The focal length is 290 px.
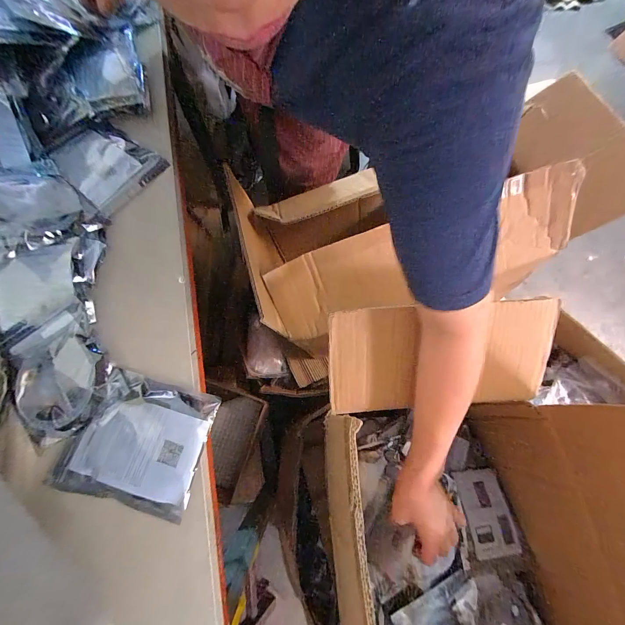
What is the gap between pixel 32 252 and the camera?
34.0 cm

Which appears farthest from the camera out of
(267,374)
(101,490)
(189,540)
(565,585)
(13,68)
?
(267,374)

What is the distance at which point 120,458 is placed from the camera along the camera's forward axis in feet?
1.005

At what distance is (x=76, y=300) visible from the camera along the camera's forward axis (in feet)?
1.146

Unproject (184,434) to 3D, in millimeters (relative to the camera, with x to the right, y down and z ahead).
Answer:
(-138, 132, 315)

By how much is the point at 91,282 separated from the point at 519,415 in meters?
0.671

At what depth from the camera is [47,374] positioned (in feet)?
1.089

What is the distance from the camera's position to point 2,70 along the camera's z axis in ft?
1.260

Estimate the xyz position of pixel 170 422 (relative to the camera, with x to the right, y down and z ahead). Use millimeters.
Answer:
(-154, 120, 317)

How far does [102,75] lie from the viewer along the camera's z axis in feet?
1.513

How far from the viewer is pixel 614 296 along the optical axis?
133.6 cm

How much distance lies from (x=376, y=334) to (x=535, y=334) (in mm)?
218

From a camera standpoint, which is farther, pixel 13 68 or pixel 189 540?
pixel 13 68

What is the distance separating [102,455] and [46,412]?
3.39 inches

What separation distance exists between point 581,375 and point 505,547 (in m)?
0.553

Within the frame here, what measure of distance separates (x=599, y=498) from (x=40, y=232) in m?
0.766

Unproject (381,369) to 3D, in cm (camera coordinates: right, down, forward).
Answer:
(9.6, 7.9, 40.6)

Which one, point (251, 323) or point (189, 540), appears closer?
point (189, 540)

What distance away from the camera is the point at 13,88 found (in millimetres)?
389

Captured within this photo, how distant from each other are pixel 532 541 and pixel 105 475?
648 millimetres

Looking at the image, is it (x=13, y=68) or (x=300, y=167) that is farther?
(x=300, y=167)

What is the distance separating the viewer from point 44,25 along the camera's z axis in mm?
418

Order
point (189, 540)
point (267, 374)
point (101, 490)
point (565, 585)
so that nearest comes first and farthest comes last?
point (101, 490), point (189, 540), point (565, 585), point (267, 374)
